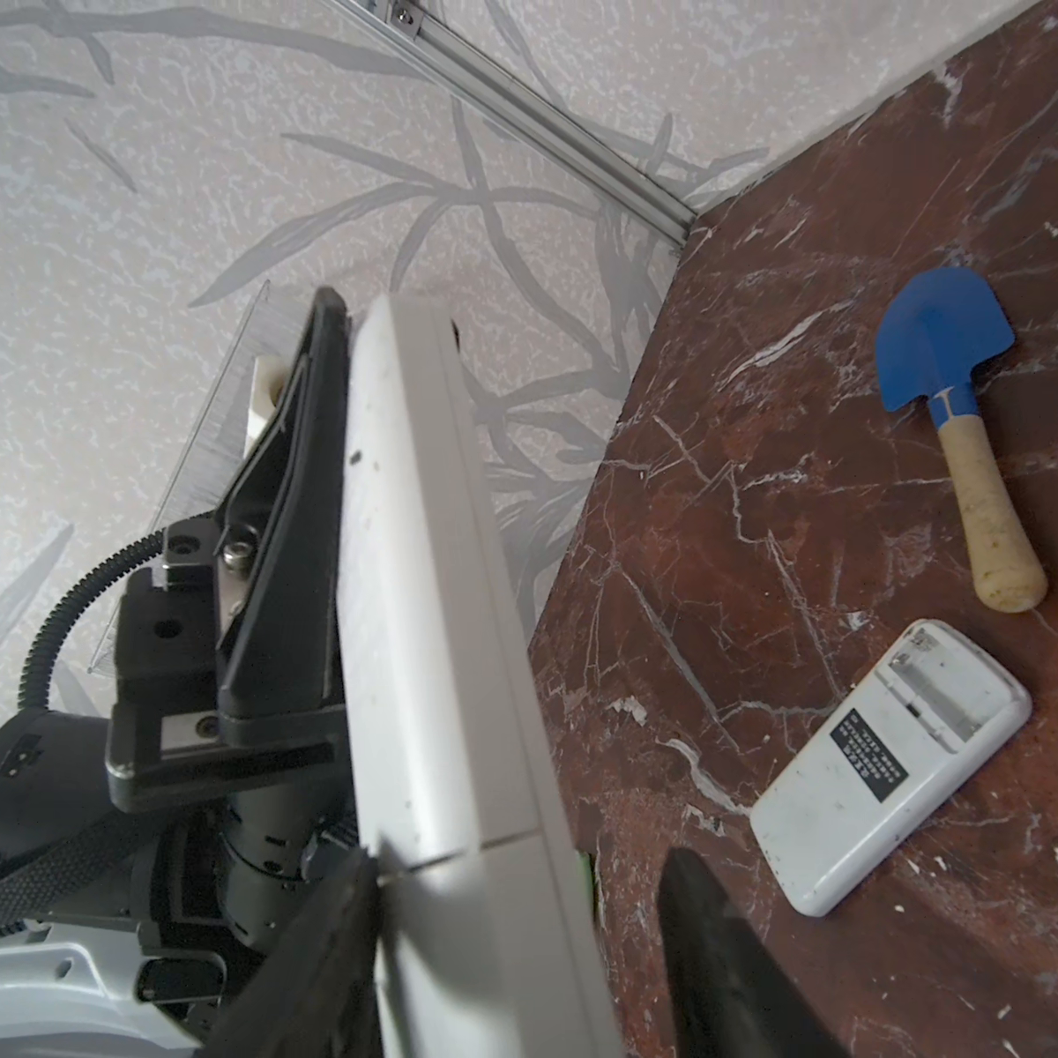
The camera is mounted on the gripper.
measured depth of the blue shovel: 316mm
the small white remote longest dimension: 132mm
